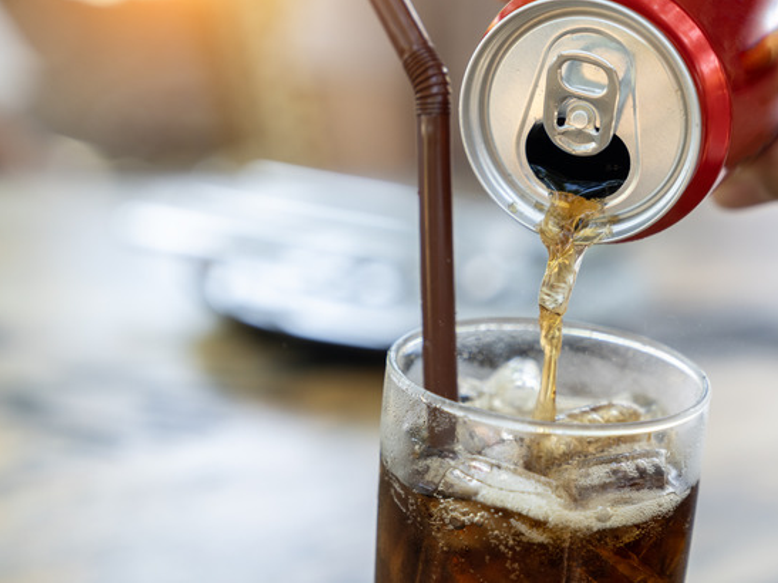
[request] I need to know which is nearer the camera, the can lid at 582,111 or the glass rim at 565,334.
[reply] The can lid
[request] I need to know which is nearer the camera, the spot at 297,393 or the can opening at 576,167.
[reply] The can opening at 576,167
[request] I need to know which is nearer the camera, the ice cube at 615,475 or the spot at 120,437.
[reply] The ice cube at 615,475
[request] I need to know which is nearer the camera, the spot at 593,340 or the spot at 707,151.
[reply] The spot at 707,151
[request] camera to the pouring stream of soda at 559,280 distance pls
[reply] Approx. 337 mm
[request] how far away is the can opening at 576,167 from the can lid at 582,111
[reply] Approx. 14 mm
